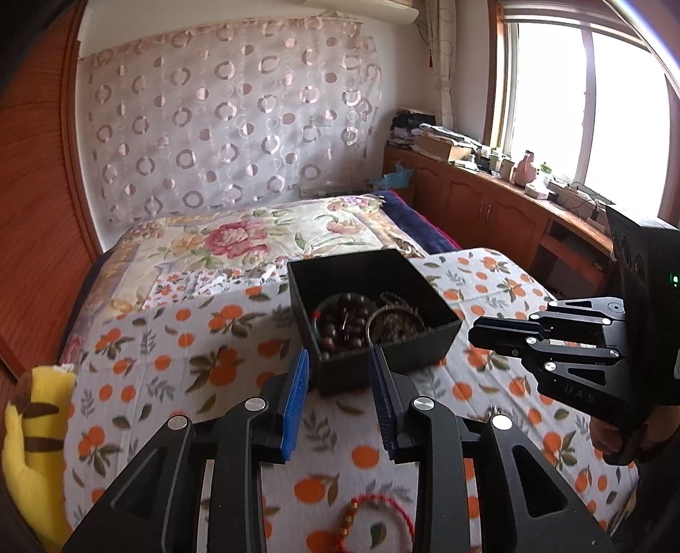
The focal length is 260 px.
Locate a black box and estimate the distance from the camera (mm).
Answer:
(429, 340), 202 mm

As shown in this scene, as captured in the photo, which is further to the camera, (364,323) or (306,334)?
(364,323)

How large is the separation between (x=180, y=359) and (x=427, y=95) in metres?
2.474

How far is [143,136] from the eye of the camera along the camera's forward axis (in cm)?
121.0

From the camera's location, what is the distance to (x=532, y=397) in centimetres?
19.9

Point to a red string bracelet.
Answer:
(376, 508)

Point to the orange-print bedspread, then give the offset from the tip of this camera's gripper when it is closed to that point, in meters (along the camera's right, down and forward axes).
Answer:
[204,336], offset (-0.145, 0.016, 0.121)

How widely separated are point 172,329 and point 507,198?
151.8 centimetres

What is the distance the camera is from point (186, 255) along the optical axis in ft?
2.883

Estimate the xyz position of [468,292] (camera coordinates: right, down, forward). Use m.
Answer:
(0.179, 0.004, 0.331)

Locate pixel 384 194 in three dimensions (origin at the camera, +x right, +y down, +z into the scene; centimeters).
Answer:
(25.4, -53.1, 138.7)

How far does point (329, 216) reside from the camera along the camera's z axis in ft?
3.840

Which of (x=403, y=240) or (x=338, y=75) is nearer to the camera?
(x=403, y=240)

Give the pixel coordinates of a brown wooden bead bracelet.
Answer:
(345, 324)

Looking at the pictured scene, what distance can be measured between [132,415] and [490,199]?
1647 millimetres

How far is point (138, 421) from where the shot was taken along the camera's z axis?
16.2 cm

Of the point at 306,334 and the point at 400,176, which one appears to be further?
the point at 400,176

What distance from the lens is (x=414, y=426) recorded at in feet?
0.230

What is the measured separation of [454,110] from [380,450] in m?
2.341

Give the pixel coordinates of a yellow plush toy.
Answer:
(30, 426)

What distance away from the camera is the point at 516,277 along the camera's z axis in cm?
37.0

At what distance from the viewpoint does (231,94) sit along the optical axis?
4.353ft
